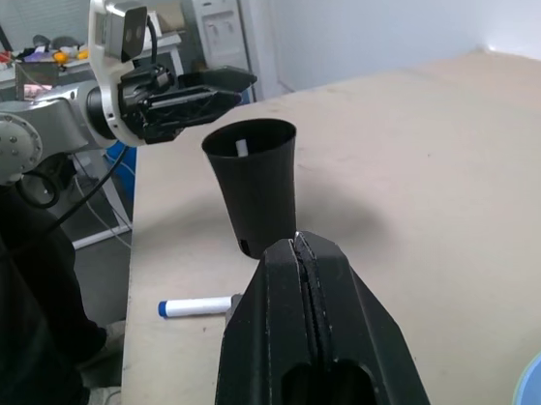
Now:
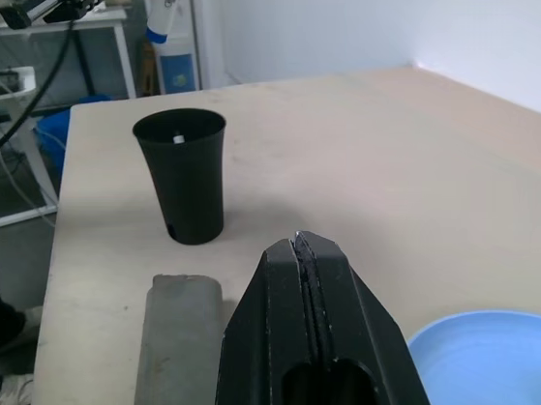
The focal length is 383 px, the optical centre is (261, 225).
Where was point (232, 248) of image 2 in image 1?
hidden
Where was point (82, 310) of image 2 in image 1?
[162, 332]
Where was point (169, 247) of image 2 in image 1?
[243, 264]
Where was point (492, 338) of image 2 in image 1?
out of view
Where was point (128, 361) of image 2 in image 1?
[211, 385]
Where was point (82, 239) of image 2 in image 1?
[157, 259]
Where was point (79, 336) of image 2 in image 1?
[161, 360]
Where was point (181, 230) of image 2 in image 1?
[254, 245]
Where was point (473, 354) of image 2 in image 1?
out of view
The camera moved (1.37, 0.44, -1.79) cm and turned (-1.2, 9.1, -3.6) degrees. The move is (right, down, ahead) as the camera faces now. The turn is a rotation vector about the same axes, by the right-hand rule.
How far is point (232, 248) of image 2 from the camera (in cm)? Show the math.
In image 1: hidden, so can't triangulate
Estimated depth: about 38.3 cm
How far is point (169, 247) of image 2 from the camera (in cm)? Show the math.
In image 1: (243, 264)
Lens distortion: small
Without the rotation = (243, 264) rotated by (1.2, -9.1, 3.6) degrees = (179, 253)
Parallax in x = 179 - 169 = 10 px
Pixels from centre = 179 - 261 = -82 px
Depth = (focal length * move right - pixels from centre * move ahead) / parallax = (383 * 1.37 - (-82) * (-1.79)) / 10 = (524.71 - 146.78) / 10 = 377.93 / 10 = 37.8 cm
